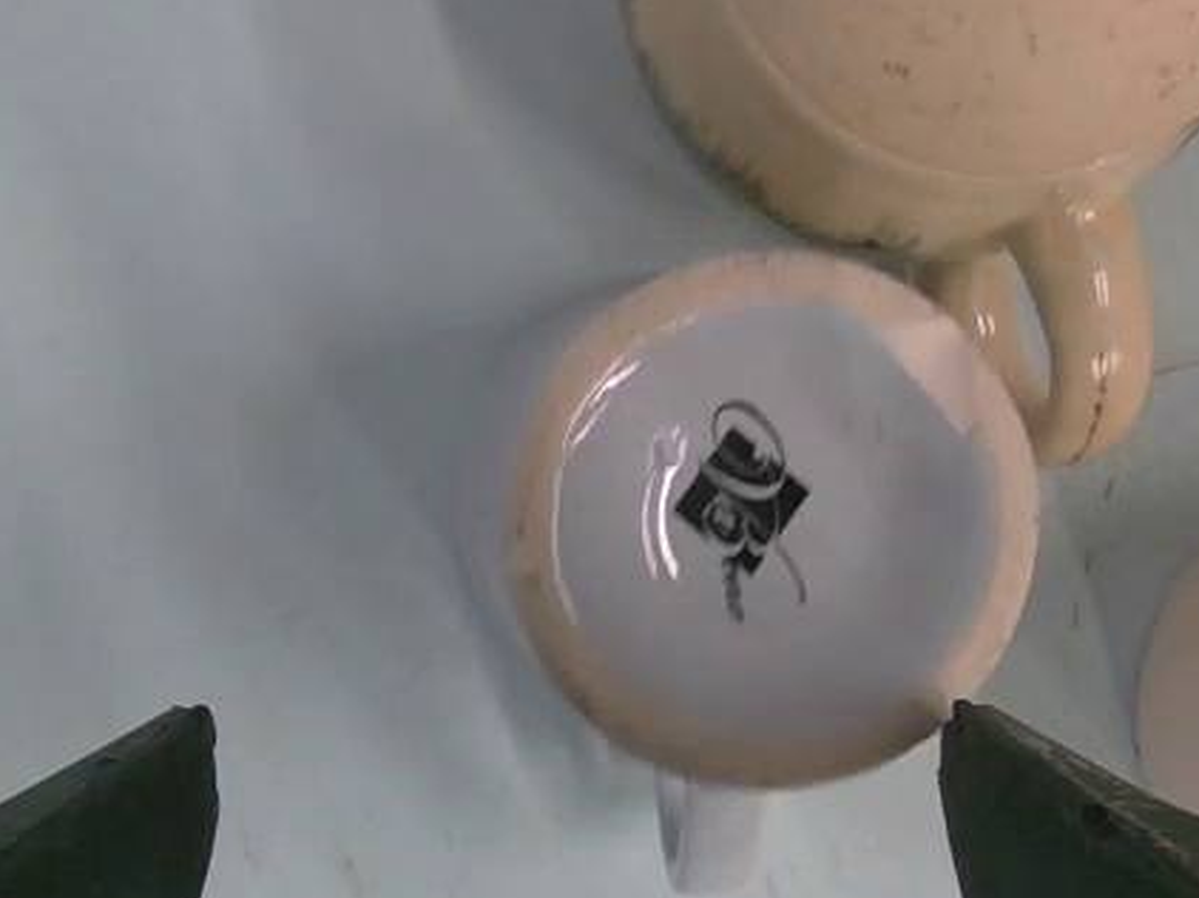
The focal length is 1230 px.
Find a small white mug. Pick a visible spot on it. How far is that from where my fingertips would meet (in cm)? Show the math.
Where the fingertips would meet: pixel (581, 738), depth ≈ 14.9 cm
Small white mug: pixel (748, 510), depth ≈ 15.6 cm
Forward = object depth − fingertip depth = 15.6 − 14.9 = 0.7 cm
Right of the fingertips ≈ 2.1 cm
Down from the fingertips ≈ -2.8 cm
Distance = √(forward² + right² + down²) = √(0.7² + 2.1² + (-2.8)²) = 3.6 cm
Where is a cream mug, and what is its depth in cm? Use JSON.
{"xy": [941, 66], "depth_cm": 15.8}
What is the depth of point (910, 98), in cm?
16.2
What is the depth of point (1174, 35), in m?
0.158
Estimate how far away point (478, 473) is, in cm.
24.0
